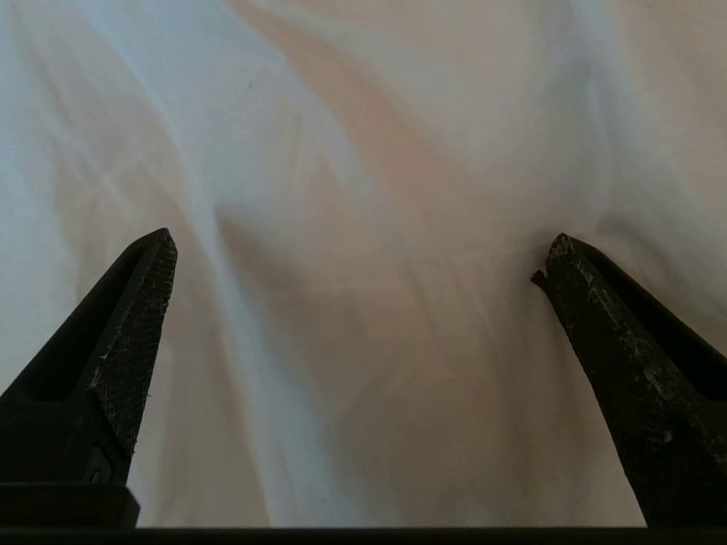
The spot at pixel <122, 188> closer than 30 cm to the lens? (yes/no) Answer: Yes
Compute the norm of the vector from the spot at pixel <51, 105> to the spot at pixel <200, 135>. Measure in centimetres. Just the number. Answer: 5
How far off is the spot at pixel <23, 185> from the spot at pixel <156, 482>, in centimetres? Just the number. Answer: 10
